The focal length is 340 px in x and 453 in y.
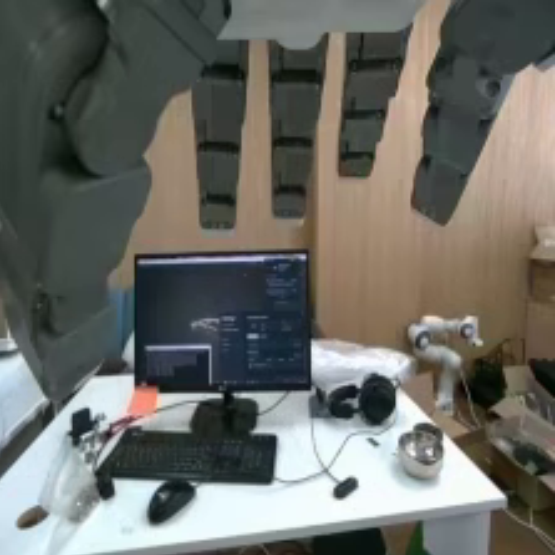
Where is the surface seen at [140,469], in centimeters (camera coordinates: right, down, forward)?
(-34.3, 36.2, 85.1)

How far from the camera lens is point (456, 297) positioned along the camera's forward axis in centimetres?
288.0

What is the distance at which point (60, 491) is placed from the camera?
0.694 m

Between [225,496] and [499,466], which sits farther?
[499,466]

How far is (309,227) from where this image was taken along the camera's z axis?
273.8 centimetres

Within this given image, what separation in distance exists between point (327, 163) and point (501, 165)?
1.543 metres

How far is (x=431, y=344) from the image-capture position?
276.3 cm

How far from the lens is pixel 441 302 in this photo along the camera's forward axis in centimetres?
285.4

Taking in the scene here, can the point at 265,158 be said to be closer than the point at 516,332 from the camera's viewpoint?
Yes

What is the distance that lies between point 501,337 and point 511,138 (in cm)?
130.1

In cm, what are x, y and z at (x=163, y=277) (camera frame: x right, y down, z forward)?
(-35.1, 0.0, 104.8)

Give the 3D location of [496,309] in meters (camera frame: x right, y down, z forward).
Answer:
(1.933, 0.216, 2.976)

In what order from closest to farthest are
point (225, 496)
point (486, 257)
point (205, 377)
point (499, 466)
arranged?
point (225, 496), point (205, 377), point (499, 466), point (486, 257)

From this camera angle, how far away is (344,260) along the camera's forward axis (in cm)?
262.9

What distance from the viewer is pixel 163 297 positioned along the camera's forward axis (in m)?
1.046

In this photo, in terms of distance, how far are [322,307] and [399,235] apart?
755 mm

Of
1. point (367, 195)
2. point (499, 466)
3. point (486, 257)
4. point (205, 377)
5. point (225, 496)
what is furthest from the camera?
point (486, 257)

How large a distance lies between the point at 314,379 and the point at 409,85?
2227 millimetres

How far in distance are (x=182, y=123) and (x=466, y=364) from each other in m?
2.823

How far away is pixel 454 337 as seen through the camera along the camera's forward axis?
2940mm

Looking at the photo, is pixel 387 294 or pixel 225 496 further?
pixel 387 294

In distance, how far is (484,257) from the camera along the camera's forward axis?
2.901 m

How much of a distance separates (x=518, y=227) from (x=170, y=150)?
2.957 meters
